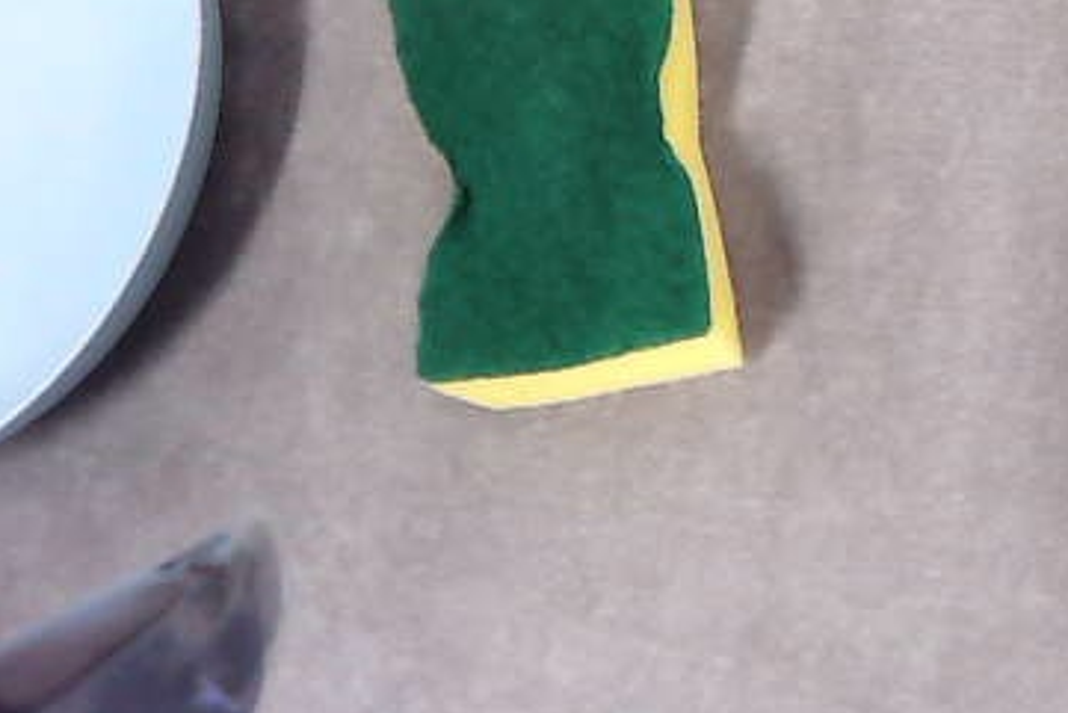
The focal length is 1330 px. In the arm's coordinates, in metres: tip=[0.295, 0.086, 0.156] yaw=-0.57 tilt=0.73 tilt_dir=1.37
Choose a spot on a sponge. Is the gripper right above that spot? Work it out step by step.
Sponge: at (575, 279)
Going straight down, the gripper lands at: (938, 640)
Error right in the image ≈ -0.061 m
Error up in the image ≈ 0.065 m
Image right, in the arm's axes = (cos(yaw), sin(yaw)) = (cos(-0.57), sin(-0.57)) = (0.842, -0.540)
Image up, in the arm's axes = (-sin(yaw), cos(yaw)) = (0.540, 0.842)
Move = error right * image right + error up * image up = -0.061 * (0.842, -0.540) + 0.065 * (0.540, 0.842) = (-0.016, 0.088) m
New position = tip + move = (0.295, 0.086) + (-0.016, 0.088) = (0.279, 0.174) m
Length of the move = sqrt((-0.016)^2 + 0.088^2) = 0.089 m
Lined up (within 0.02 m)? 0.089 >= 0.02, so no
